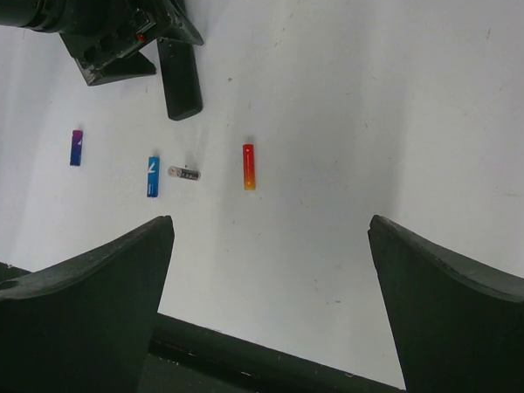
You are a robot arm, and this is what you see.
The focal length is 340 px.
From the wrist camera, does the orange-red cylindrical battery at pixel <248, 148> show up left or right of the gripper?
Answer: I'm going with left.
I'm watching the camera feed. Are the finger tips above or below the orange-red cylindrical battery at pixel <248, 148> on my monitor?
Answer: The finger tips appear below the orange-red cylindrical battery at pixel <248, 148> in the picture.
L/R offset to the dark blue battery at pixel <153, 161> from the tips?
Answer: Roughly 126 mm to the left for the dark blue battery at pixel <153, 161>.
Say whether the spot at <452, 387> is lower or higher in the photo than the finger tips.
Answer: In the photo, the spot at <452, 387> appears lower than the finger tips.
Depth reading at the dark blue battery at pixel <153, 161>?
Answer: 362 mm or so.
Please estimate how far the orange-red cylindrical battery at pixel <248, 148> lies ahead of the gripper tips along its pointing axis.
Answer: About 150 mm, forward only.
